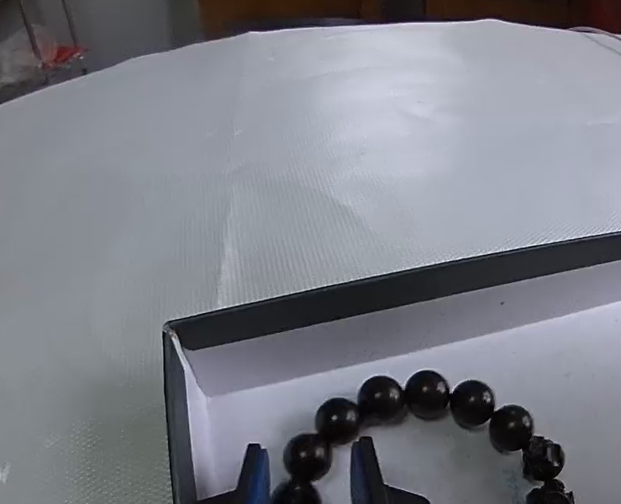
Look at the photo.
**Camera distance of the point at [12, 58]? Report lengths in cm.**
78.9 centimeters

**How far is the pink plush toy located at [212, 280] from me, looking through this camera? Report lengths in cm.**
Not in view

